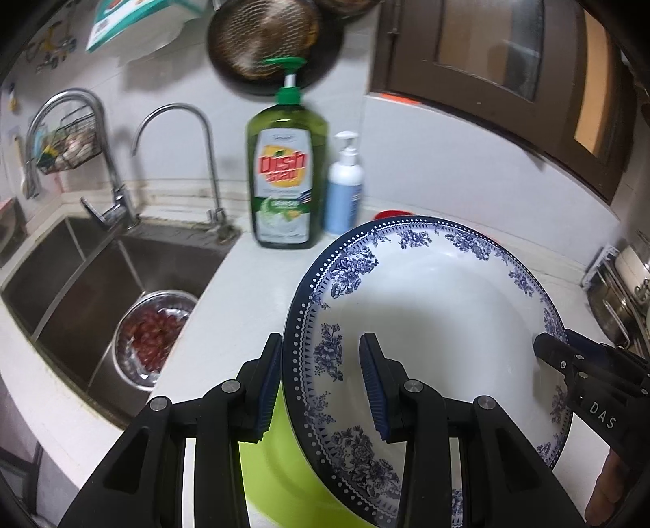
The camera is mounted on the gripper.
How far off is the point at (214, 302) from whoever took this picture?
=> 0.316m
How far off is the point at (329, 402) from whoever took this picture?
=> 0.103m
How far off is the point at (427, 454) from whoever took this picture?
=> 0.048m
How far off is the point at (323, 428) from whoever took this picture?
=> 0.093m
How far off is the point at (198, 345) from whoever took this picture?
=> 0.267m
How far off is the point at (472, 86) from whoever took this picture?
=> 0.268m
